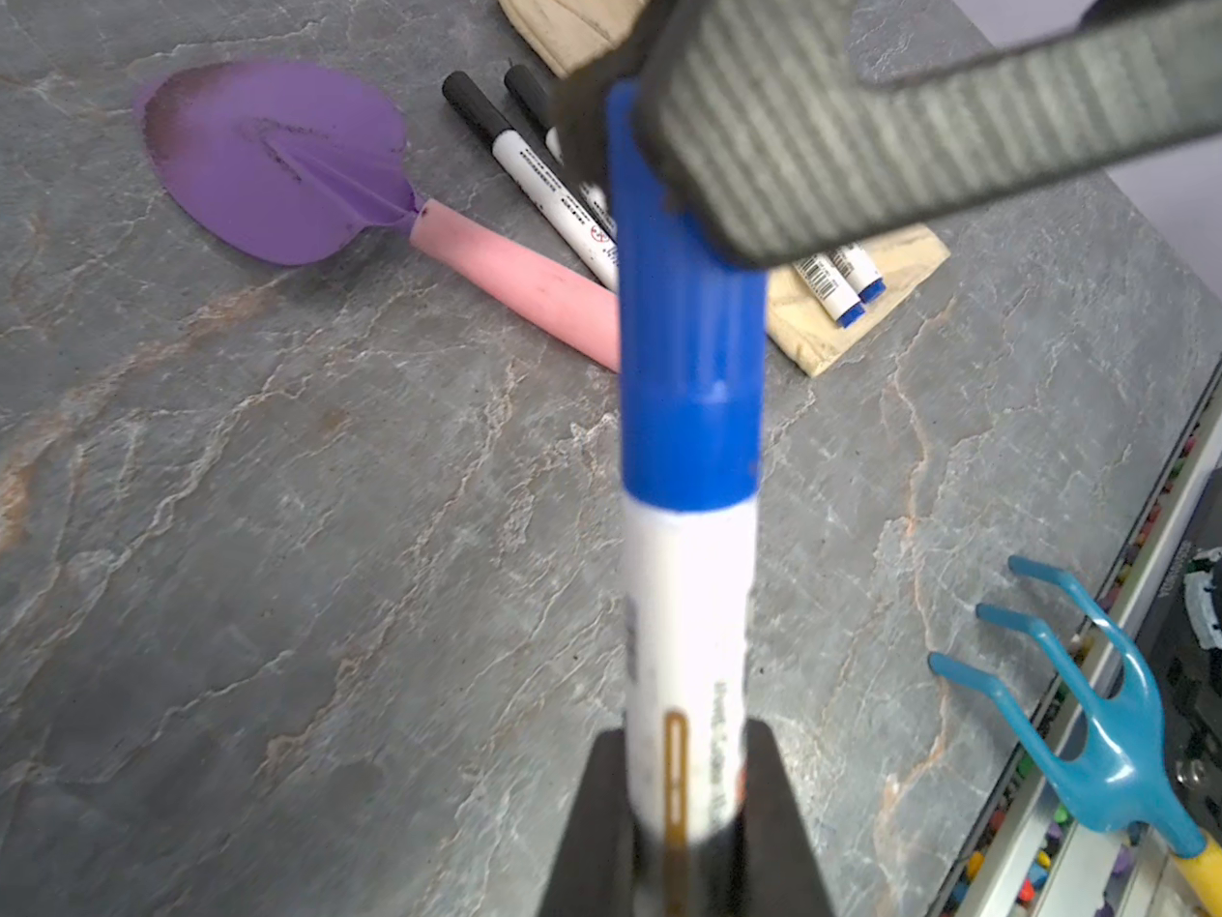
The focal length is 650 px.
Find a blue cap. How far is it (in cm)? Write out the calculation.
Position in the image: (691, 302)
Edges: (620, 298), (765, 291)
Apparent size = √((765 − 620)² + (298 − 291)²) = 145 px
Actual size ≈ 1.2 cm
Distance = focal length × actual size ÷ apparent size = 650 × 1.2 ÷ 145 = 5.4 cm
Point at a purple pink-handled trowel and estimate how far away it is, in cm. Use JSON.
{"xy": [273, 141], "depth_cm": 22.1}
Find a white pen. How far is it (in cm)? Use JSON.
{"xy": [511, 149], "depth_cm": 27.2}
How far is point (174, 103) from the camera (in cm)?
23.0
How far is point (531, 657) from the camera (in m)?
0.21
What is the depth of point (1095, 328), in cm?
39.3
